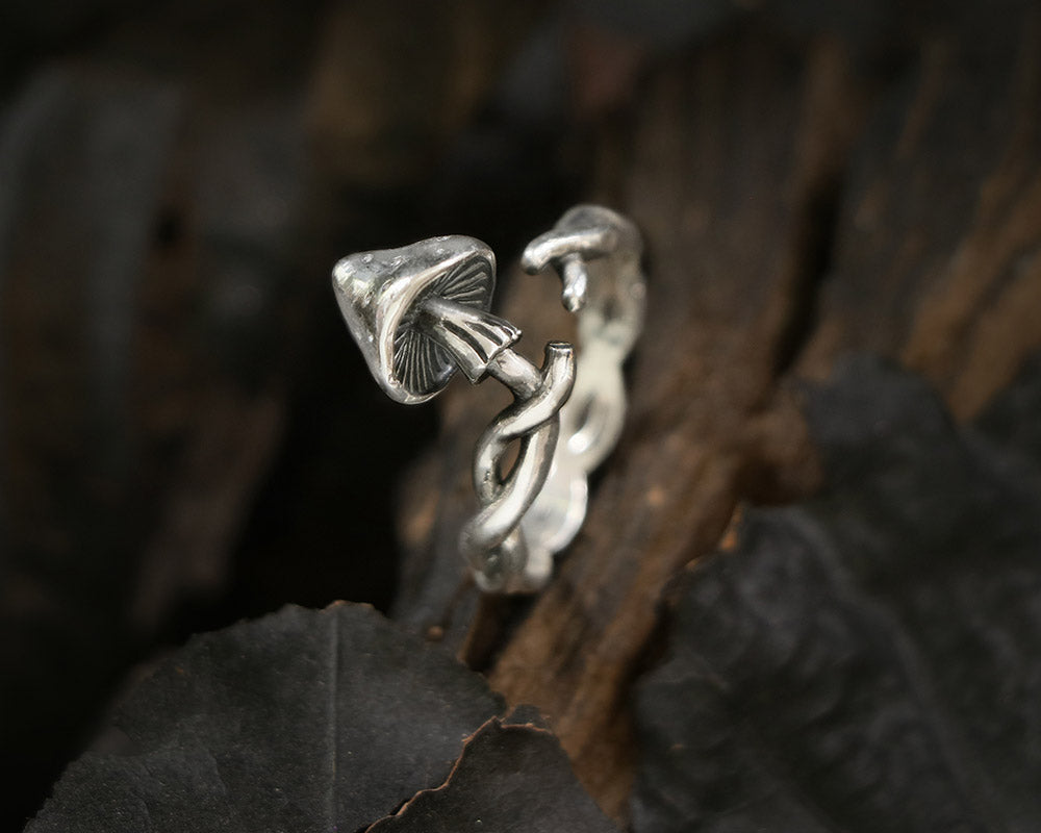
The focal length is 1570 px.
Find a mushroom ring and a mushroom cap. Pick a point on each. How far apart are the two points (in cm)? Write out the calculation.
Mushroom ring: pixel (549, 402), depth ≈ 9.2 cm
Mushroom cap: pixel (399, 302), depth ≈ 8.5 cm
Difference across the image ≈ 1.0 cm
Depth difference = 9.2 − 8.5 = 0.7 cm
Straight-line distance = √(difference across the image² + depth difference²) = √(1.0² + 0.7²) = 1.2 cm
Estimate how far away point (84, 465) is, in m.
0.123
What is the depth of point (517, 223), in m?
0.129
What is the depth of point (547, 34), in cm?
13.4
